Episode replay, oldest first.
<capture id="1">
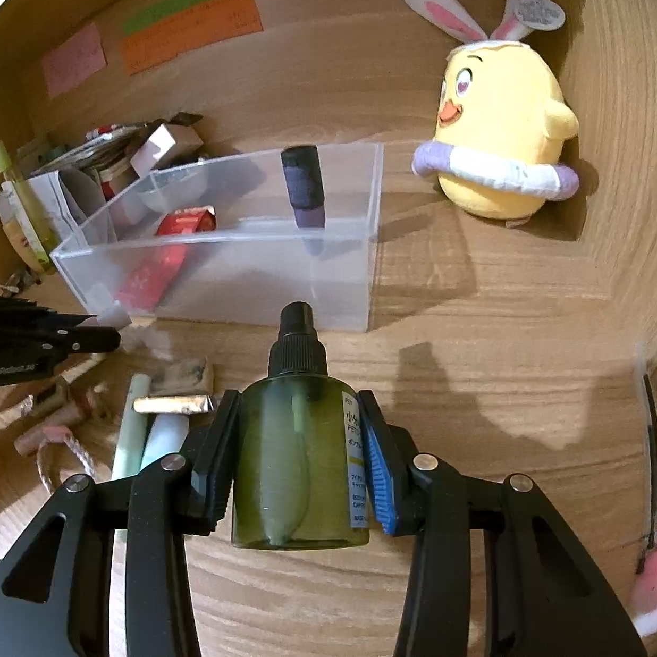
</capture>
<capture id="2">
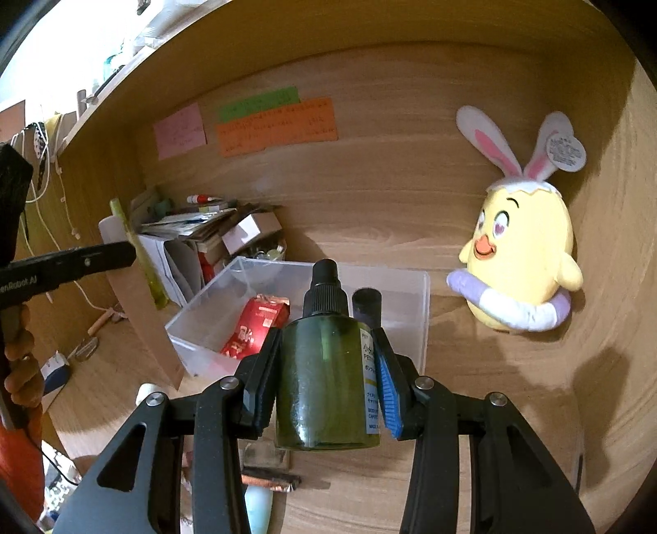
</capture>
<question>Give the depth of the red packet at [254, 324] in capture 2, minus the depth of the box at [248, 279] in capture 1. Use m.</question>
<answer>0.114</answer>
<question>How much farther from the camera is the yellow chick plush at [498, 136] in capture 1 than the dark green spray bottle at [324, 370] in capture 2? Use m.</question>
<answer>0.103</answer>
